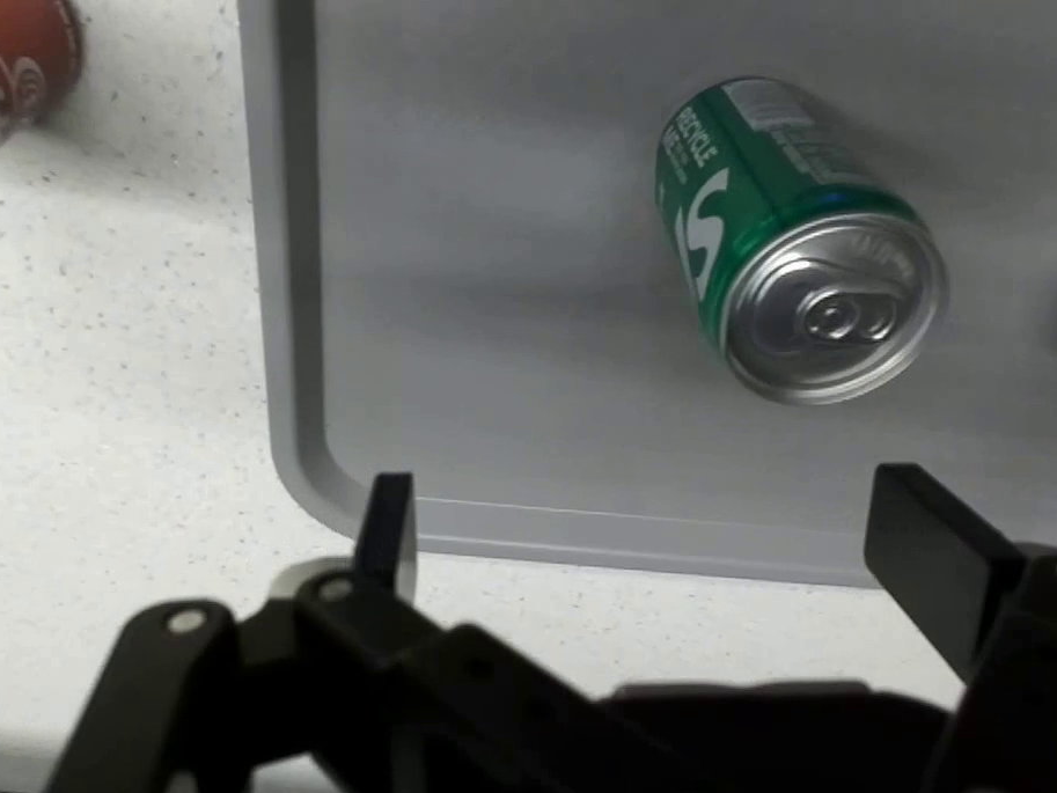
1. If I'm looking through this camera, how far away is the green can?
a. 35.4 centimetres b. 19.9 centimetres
b. 19.9 centimetres
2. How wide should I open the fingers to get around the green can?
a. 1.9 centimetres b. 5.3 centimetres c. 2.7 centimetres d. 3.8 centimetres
b. 5.3 centimetres
